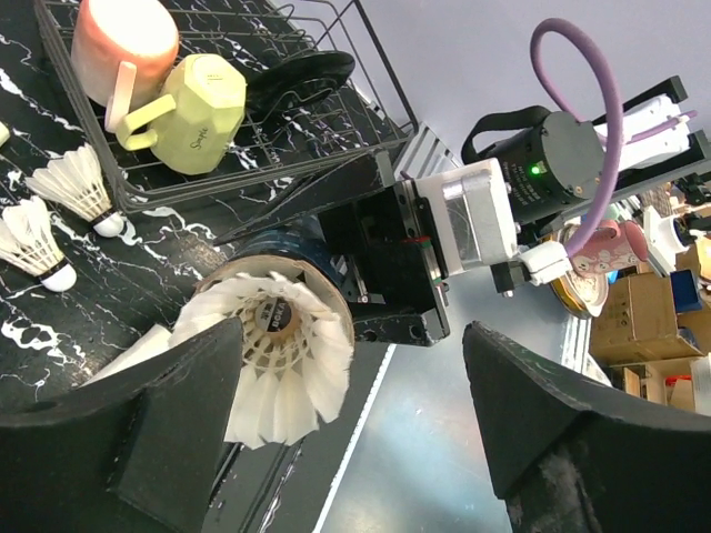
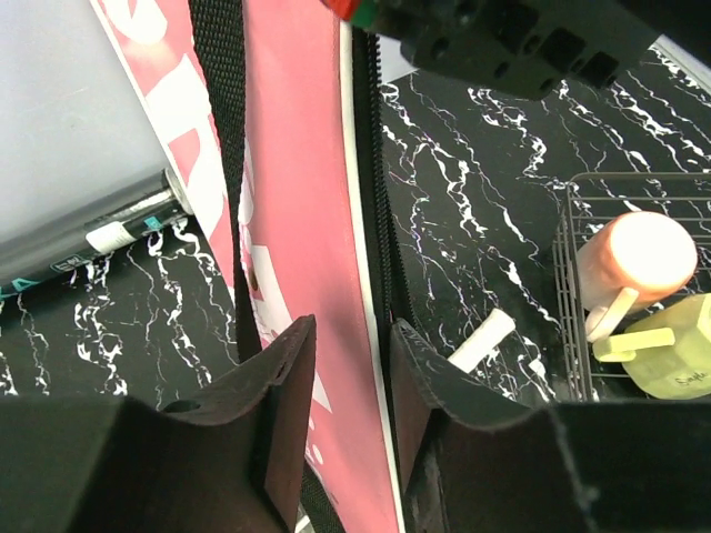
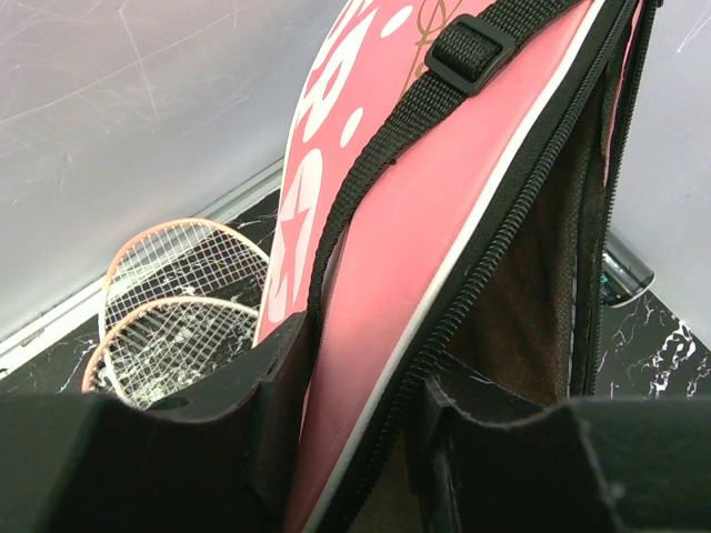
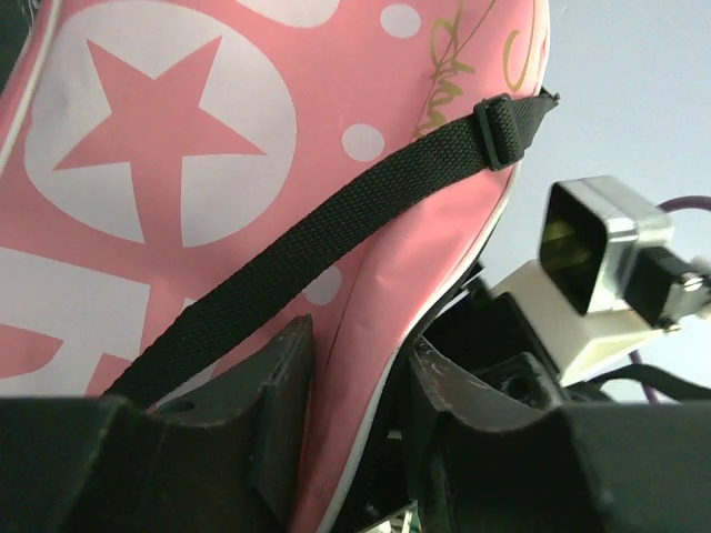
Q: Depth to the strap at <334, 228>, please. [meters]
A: It's 0.128 m away.
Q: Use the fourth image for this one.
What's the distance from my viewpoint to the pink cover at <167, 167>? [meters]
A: I'd estimate 0.172 m.
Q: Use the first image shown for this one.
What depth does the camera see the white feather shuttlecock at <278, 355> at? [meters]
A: The depth is 0.179 m.
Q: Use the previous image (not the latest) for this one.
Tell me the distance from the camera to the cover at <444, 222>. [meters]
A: 0.096 m or so.
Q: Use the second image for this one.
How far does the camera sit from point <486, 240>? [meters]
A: Looks like 0.532 m.
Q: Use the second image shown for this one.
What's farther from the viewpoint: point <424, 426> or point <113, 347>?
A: Point <113, 347> is farther.
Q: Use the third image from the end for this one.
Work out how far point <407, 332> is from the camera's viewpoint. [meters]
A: Approximately 0.124 m.
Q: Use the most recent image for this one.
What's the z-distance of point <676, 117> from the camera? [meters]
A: It's 0.597 m away.
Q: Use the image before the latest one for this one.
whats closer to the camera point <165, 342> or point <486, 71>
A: That's point <486, 71>.
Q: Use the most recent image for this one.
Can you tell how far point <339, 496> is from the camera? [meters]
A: Depth: 0.114 m.
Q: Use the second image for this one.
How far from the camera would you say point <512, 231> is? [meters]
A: Maybe 0.534 m.
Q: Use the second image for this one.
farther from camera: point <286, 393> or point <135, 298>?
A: Point <135, 298> lies farther out.
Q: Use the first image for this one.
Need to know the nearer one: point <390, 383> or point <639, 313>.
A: Point <390, 383>, it seems.
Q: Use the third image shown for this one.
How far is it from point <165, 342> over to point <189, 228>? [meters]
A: 0.129 m or so.
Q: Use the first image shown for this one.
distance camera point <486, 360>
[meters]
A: I'd estimate 0.122 m.
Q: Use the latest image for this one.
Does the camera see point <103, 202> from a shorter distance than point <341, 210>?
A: no
